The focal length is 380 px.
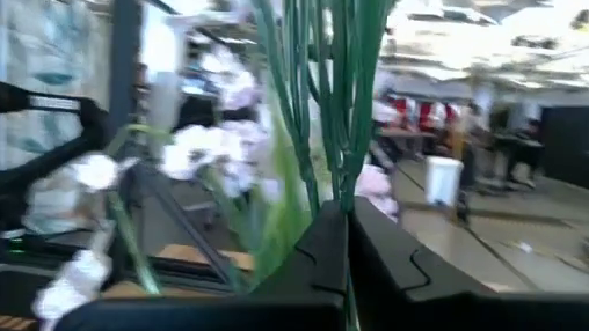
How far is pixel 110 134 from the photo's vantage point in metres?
0.64

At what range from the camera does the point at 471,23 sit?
4496 millimetres

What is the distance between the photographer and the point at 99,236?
0.65m

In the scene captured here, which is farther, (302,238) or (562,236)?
(562,236)

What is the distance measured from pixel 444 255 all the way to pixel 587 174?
8.871 ft

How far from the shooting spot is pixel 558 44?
4.39 meters

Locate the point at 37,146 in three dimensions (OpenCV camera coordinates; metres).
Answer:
(-1.799, -0.135, 2.648)

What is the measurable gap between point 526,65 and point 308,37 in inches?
211.06

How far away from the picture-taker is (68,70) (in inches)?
107.82

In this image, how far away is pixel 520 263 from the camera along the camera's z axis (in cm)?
318.1

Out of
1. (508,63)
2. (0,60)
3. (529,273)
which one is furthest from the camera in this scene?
(508,63)

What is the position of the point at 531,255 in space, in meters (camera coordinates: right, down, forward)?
(2.163, 0.819, 3.377)

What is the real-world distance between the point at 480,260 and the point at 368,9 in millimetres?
3580

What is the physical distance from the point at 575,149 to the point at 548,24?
156.1cm

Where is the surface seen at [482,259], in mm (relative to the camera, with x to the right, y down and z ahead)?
(1619, 810, 3197)

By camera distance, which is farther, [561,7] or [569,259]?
[561,7]

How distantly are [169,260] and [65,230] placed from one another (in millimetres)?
218

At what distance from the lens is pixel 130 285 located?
26.36 inches

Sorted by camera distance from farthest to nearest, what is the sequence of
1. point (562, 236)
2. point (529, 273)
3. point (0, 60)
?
point (562, 236) > point (529, 273) > point (0, 60)

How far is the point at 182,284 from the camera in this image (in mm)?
679

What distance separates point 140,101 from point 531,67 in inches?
200.60

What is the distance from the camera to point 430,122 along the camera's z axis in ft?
15.63

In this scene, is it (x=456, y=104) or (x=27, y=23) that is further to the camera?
(x=456, y=104)
